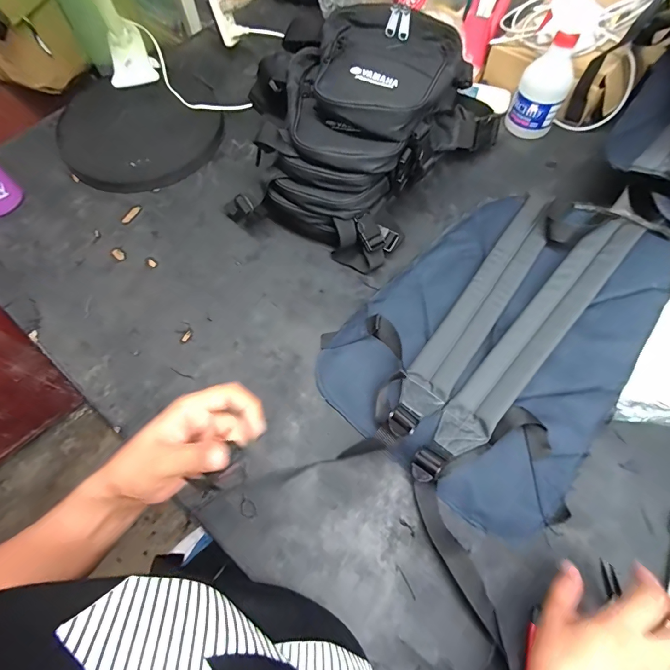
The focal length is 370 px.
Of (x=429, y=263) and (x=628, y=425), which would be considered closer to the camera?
(x=628, y=425)

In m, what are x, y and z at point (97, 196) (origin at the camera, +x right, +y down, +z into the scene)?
(-0.394, -0.231, 0.613)

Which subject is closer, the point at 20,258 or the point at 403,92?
the point at 403,92

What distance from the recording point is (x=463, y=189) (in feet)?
1.986

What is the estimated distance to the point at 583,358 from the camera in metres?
0.442

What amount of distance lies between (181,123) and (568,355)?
71.8cm

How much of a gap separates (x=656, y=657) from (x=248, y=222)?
634 millimetres

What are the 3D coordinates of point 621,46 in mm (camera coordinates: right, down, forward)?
(437, -440, 548)

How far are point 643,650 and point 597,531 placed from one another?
12.9 centimetres

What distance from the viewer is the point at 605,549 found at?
1.218ft

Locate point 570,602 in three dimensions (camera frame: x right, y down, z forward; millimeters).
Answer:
(198, 223, 309)

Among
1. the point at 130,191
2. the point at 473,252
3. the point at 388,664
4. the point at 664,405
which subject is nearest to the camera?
the point at 388,664

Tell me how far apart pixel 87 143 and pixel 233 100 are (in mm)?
268

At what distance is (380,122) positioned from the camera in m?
0.430

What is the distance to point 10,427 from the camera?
1111 mm

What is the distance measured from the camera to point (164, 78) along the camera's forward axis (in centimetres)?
69.0

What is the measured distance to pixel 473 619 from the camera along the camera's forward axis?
35.5 centimetres

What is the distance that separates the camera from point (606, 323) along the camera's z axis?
0.444m

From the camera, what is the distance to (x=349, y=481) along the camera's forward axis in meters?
0.414

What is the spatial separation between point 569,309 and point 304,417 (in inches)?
13.66

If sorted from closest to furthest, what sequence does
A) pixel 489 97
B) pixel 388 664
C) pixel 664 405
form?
pixel 388 664
pixel 664 405
pixel 489 97

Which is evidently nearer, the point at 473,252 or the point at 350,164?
the point at 350,164

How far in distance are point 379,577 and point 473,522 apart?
114 millimetres
